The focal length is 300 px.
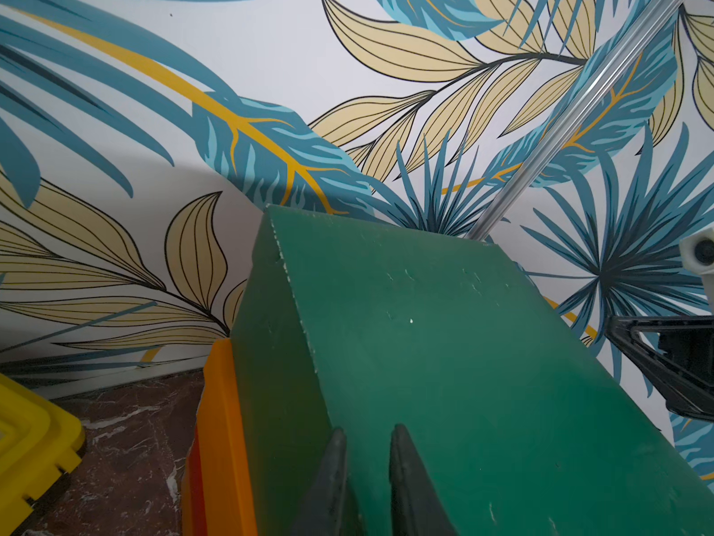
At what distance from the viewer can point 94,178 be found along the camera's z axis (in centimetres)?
32.1

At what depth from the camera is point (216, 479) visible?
22.2 centimetres

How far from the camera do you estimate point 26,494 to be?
0.928ft

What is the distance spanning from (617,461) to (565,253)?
1.845 feet

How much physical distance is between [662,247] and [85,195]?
849 mm

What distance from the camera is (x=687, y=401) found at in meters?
0.206

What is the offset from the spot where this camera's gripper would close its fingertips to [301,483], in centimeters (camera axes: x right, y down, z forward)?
(-2.7, 3.6, 3.3)

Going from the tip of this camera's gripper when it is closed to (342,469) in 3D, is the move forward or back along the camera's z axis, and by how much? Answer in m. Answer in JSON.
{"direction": "back", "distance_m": 0.019}

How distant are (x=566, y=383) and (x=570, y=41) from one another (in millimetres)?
566

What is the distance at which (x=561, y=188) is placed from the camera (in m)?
0.635

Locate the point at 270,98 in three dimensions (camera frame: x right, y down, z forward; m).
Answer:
(-0.099, -0.181, 0.347)

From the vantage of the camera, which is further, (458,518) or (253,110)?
(253,110)

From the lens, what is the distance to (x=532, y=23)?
1.441ft

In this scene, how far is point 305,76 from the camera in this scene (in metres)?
0.348

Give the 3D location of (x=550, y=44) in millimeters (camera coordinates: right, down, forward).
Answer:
(320, -344, 479)

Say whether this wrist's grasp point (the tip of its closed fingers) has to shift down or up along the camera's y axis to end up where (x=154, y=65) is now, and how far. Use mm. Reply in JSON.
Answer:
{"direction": "up", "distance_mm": 224}

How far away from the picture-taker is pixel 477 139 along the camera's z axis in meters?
0.558

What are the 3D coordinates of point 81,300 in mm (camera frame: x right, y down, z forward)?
(-360, 40, 407)

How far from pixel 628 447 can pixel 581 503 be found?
0.080 m

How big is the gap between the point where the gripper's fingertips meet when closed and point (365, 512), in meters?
0.023

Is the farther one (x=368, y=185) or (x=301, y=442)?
(x=368, y=185)

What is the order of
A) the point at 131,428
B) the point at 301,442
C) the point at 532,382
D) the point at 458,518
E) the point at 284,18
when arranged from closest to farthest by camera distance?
1. the point at 458,518
2. the point at 301,442
3. the point at 532,382
4. the point at 284,18
5. the point at 131,428

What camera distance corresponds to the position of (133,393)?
0.499 meters

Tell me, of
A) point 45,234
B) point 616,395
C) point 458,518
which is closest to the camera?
point 458,518

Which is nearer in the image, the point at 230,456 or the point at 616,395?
the point at 230,456

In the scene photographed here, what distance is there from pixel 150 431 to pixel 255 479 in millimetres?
415

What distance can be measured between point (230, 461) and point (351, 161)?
0.386 meters
